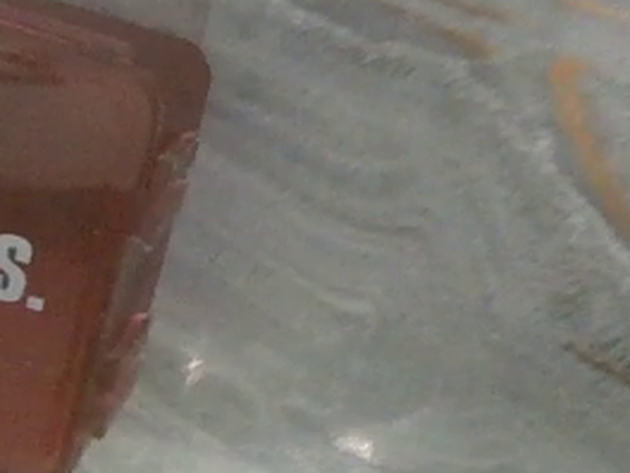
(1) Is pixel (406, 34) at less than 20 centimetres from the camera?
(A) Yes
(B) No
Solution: A
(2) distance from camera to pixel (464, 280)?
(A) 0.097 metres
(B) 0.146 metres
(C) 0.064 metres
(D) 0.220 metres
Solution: A
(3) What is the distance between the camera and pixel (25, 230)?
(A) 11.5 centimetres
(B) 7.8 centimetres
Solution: B
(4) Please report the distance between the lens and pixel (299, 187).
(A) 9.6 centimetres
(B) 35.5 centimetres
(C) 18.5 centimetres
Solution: A
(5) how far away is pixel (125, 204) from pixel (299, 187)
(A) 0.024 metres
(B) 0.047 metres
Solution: A
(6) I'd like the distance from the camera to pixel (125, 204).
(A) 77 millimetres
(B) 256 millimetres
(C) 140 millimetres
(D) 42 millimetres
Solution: A
